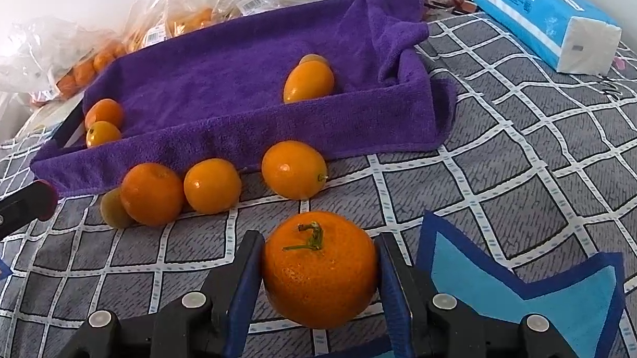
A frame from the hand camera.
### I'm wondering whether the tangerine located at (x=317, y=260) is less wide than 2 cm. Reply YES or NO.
NO

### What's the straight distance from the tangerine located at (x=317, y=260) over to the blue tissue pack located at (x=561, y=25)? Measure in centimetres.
24.8 cm

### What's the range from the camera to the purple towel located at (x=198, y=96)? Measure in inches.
10.9 in

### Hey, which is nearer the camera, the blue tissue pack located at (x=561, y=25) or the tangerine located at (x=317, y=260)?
the tangerine

